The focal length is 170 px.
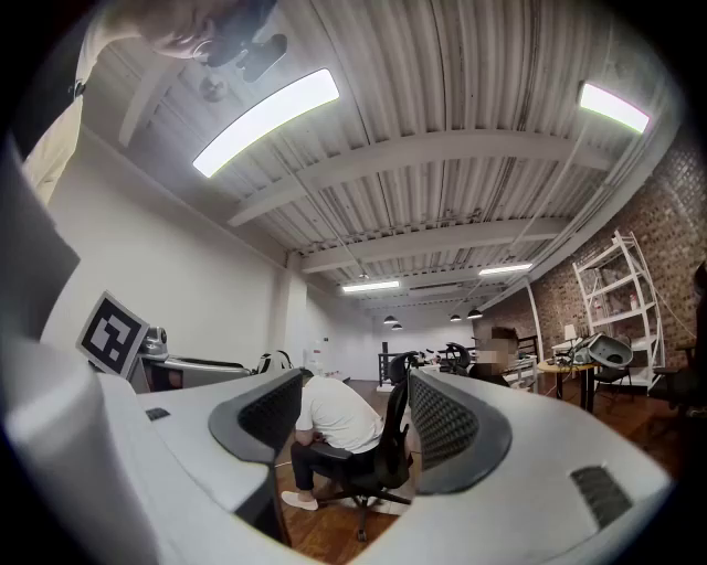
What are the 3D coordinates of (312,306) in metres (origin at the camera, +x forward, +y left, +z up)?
(3.715, 0.971, -0.552)

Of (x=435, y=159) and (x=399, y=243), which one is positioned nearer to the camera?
(x=435, y=159)

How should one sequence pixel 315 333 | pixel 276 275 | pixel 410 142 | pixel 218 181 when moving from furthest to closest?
pixel 315 333
pixel 276 275
pixel 218 181
pixel 410 142

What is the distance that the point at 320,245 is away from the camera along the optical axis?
129.03 inches

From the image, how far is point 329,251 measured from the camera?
333.6cm

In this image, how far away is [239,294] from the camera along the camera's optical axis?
2184 mm

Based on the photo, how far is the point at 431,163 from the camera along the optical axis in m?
1.685

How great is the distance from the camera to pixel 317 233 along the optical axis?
294.0 centimetres

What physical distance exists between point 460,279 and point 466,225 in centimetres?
179.1

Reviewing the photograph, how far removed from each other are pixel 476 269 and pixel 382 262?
246.0 centimetres

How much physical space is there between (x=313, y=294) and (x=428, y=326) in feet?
11.215

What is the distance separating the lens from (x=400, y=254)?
112.40 inches

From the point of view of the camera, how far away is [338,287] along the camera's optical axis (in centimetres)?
492.3

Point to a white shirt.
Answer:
(330, 415)

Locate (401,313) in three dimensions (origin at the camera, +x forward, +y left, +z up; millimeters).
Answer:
(5116, -1469, -1009)

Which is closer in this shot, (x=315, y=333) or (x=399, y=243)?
(x=399, y=243)

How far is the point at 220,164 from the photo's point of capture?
0.904 m

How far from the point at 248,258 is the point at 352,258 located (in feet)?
5.936
